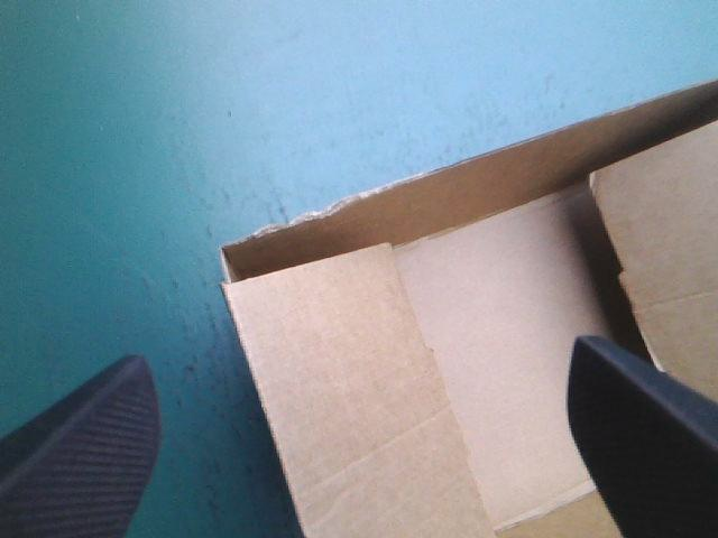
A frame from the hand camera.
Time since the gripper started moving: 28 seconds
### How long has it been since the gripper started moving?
It has been 28 seconds since the gripper started moving.

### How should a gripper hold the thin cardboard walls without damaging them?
Grip a wall gently so the cardboard doesn't bend or crush.

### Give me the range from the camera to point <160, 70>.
around 365 mm

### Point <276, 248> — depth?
around 268 mm

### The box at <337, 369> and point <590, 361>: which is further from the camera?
the box at <337, 369>

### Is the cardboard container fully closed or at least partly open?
It is at least partly open, with its inside visible between the flaps.

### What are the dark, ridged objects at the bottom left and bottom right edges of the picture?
The gripper's fingers

